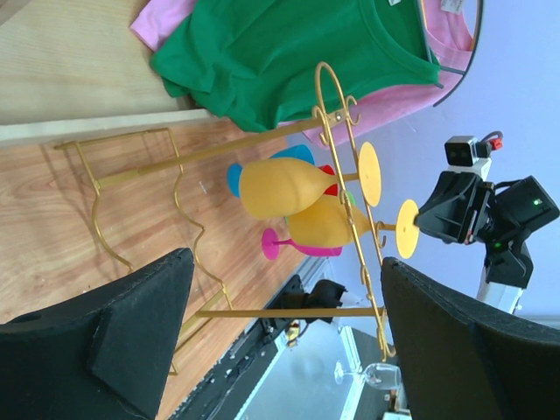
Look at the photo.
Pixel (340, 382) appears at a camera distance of 104.8 centimeters.
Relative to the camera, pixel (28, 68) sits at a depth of 39.9 centimeters.
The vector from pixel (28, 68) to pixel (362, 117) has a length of 54.4 centimeters.
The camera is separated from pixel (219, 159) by 68.9 centimeters.
